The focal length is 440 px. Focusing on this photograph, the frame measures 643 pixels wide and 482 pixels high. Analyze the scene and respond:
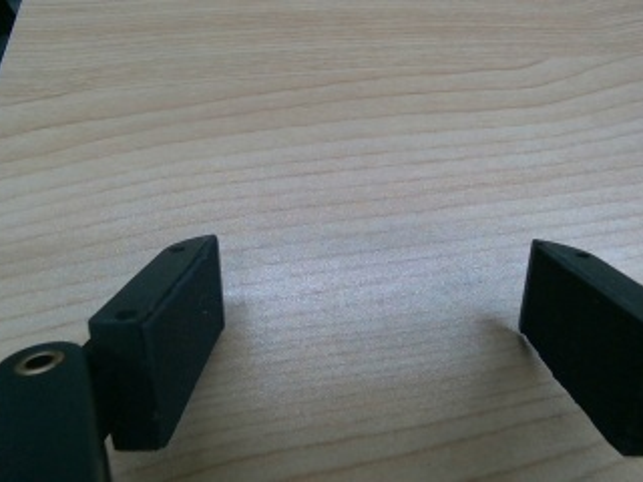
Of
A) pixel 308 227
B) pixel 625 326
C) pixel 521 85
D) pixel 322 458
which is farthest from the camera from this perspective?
pixel 521 85

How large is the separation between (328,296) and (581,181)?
0.277 ft

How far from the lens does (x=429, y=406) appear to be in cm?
9.9

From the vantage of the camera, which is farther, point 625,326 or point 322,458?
point 322,458

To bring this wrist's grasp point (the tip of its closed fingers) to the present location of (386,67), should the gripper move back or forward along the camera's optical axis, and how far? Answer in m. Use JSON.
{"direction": "forward", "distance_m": 0.038}

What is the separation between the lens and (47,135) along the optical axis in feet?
0.445

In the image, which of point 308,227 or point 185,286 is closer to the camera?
point 185,286

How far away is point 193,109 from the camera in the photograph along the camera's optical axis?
141mm

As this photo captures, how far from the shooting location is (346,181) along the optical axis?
0.420 ft

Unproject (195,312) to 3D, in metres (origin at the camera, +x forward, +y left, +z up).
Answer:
(0.077, 0.022, -0.013)

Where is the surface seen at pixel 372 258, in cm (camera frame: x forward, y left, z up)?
(11.6, -1.4, -0.5)

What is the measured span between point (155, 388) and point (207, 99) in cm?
10.5

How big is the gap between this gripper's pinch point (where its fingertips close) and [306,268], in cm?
1.6

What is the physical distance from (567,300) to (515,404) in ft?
0.111

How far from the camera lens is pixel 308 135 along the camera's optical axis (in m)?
0.136

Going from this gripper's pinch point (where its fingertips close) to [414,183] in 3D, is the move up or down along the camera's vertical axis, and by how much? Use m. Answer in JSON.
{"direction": "up", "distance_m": 0.024}

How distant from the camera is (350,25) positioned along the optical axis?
0.163 metres

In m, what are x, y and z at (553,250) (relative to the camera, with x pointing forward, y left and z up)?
(0.084, -0.046, -0.002)

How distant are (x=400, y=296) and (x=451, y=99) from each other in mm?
73

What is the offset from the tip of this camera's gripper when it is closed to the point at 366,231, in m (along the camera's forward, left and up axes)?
(0.007, 0.000, 0.010)

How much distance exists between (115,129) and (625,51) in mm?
182

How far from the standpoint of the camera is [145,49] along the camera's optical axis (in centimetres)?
15.5

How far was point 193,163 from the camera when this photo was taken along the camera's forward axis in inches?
5.14

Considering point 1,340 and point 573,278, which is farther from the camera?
point 1,340

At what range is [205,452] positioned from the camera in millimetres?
94

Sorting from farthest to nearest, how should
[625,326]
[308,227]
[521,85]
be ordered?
[521,85]
[308,227]
[625,326]

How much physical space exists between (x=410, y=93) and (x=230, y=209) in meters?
0.073
